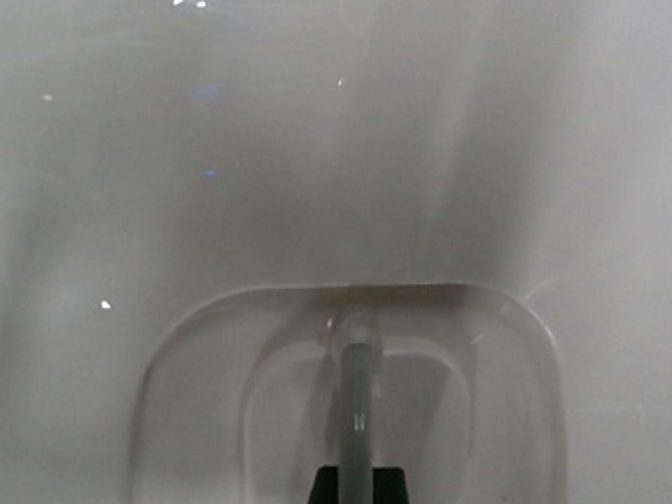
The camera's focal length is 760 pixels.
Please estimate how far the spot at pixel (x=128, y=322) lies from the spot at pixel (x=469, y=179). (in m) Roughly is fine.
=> 0.08 m
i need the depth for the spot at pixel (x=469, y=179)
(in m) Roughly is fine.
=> 0.17 m
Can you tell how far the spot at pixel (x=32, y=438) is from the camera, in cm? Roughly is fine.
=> 18 cm
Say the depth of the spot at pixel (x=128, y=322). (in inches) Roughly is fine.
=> 7 in
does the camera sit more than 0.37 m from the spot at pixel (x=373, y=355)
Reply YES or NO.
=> NO
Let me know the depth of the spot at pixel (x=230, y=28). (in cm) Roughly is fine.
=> 16 cm
